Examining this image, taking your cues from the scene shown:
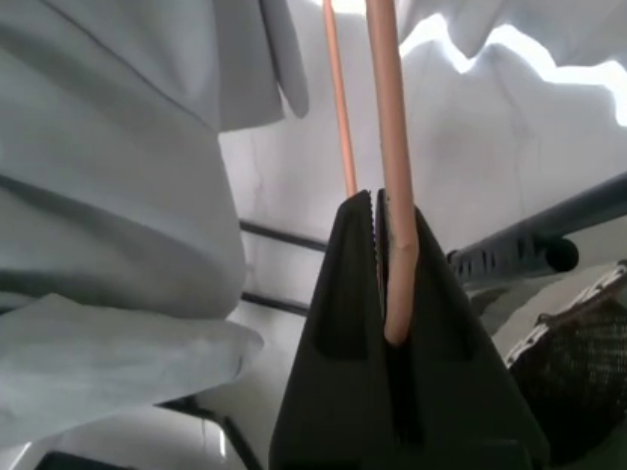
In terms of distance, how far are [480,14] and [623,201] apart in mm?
918

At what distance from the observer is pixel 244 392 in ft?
3.39

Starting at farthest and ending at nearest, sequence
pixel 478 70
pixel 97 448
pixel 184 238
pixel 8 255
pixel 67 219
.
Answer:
pixel 478 70 → pixel 97 448 → pixel 184 238 → pixel 67 219 → pixel 8 255

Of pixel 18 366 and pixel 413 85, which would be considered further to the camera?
pixel 413 85

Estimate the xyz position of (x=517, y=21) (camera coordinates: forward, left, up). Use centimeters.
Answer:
(106.8, -46.6, 48.6)

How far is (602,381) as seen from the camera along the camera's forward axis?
0.95m

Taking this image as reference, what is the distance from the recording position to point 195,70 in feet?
0.93

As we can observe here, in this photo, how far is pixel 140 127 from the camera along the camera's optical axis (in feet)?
0.87

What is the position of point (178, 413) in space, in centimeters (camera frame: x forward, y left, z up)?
(77.7, 20.9, -27.9)

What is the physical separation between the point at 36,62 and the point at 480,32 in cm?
105.1

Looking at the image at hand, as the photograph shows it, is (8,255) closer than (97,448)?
Yes

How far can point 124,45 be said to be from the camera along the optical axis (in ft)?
0.76

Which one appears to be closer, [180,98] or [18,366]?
[18,366]

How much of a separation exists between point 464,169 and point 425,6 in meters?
0.38

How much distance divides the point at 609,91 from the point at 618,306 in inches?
21.98

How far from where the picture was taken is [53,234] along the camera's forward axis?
0.747ft

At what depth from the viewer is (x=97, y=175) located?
0.24 m

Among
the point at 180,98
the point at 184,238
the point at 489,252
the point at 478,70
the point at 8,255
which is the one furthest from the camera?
the point at 478,70

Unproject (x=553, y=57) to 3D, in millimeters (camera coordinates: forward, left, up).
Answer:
(1128, -580, 427)

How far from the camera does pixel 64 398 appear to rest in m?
0.24

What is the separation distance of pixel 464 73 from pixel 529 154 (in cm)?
25.1

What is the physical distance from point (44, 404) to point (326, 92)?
0.99m

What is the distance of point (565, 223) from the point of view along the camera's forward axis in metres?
0.29
